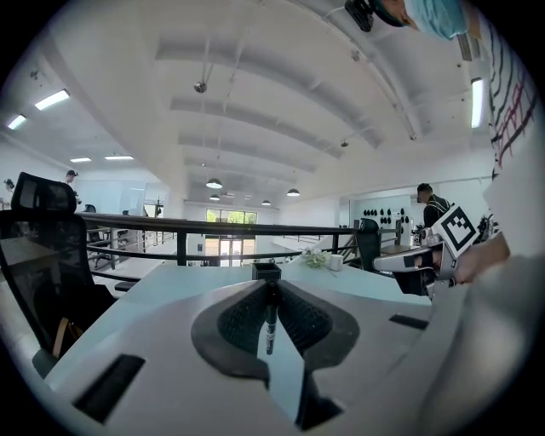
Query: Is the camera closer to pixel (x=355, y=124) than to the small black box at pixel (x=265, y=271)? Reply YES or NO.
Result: NO
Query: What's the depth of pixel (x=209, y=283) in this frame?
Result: Maybe 0.55 m.
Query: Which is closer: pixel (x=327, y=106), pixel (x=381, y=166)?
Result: Pixel (x=327, y=106) is nearer the lens.
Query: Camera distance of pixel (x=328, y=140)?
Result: Approximately 3.96 m.
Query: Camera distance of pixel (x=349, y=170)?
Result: Looks like 4.58 m.
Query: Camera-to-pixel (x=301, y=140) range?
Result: Somewhere near 3.88 m.
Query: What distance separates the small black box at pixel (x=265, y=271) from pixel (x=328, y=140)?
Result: Best guess: 5.01 m.
